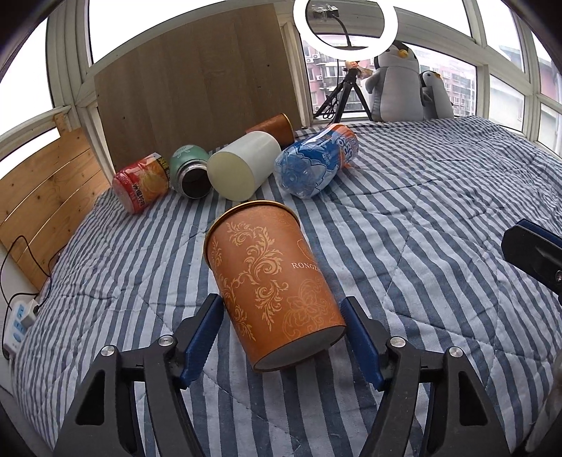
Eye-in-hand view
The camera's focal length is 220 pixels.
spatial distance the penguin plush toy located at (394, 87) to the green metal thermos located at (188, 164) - 59.1 centimetres
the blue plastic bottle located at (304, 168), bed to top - 5.9 centimetres
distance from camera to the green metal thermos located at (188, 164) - 27.2 centimetres
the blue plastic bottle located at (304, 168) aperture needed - 5.8 centimetres
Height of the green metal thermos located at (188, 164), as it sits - 6.7 centimetres
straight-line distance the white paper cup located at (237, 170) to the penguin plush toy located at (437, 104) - 70.4 centimetres
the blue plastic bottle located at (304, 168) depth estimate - 22.4 centimetres
